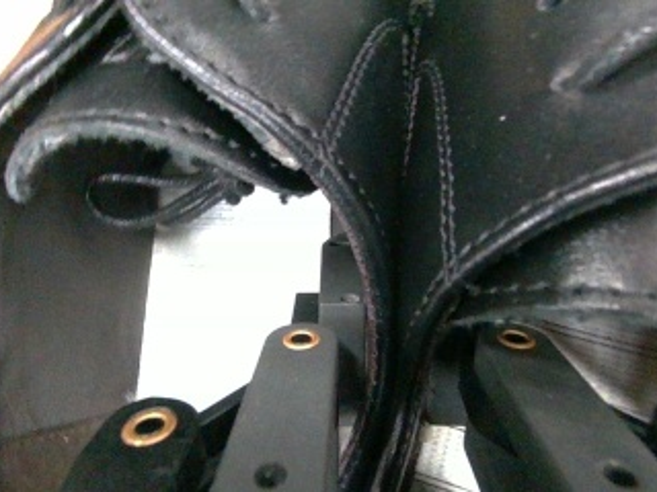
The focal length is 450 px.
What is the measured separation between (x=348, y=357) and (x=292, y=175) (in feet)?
0.11

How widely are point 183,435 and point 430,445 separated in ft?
0.36

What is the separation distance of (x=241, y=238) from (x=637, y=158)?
0.15 meters

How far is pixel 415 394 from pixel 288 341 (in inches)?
1.00

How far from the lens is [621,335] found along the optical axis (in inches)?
4.69

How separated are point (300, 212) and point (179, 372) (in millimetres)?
81

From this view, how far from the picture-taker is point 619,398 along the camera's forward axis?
0.412 ft

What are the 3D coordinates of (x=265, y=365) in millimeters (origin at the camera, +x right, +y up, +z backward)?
(-9, -18, -67)

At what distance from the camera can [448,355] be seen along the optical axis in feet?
0.26

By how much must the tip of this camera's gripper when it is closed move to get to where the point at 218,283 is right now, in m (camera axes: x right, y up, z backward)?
(-0.057, -0.009, -0.067)

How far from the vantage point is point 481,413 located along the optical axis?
69 millimetres

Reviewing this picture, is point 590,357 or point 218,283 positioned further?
point 218,283

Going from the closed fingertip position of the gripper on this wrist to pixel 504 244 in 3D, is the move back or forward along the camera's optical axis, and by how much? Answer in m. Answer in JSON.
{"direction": "back", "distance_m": 0.054}

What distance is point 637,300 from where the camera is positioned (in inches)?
1.84

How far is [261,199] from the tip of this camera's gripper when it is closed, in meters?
0.08

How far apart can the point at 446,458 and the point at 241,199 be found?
119mm

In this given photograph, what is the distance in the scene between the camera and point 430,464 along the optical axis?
5.68 inches

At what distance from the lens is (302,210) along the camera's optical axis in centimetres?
17.0

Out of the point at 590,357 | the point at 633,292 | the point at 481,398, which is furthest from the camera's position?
the point at 590,357

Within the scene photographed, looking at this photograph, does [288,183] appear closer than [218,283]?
Yes

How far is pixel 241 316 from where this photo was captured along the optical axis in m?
0.17

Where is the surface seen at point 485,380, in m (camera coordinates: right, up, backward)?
(0.024, -0.020, -0.067)

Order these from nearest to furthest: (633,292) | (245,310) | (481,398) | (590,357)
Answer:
(633,292)
(481,398)
(590,357)
(245,310)

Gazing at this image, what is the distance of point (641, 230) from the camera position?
0.05 m

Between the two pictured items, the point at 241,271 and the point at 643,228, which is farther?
the point at 241,271

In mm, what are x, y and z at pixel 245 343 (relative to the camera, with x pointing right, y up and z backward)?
(-32, -38, -173)

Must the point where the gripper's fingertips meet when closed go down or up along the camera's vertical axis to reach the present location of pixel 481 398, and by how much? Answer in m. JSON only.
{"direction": "down", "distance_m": 0.018}
